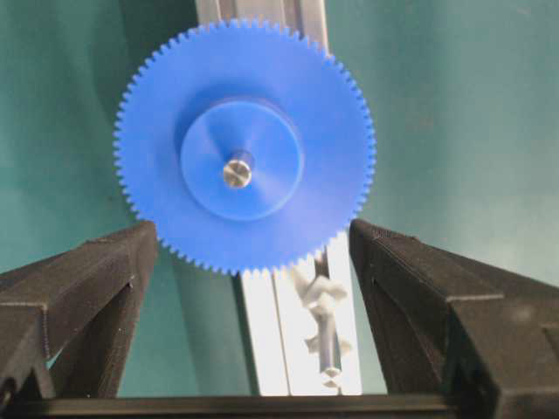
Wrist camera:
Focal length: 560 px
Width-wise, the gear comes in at 11.8 centimetres.
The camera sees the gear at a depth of 24.0 centimetres.
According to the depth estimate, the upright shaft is 22.8 centimetres from the camera.
